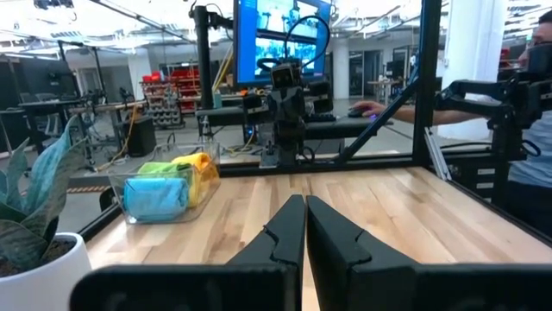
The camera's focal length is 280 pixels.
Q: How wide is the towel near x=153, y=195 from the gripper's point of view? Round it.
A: approximately 8 centimetres
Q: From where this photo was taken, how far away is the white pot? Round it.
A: approximately 30 centimetres
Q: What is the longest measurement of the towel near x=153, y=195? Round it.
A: approximately 12 centimetres
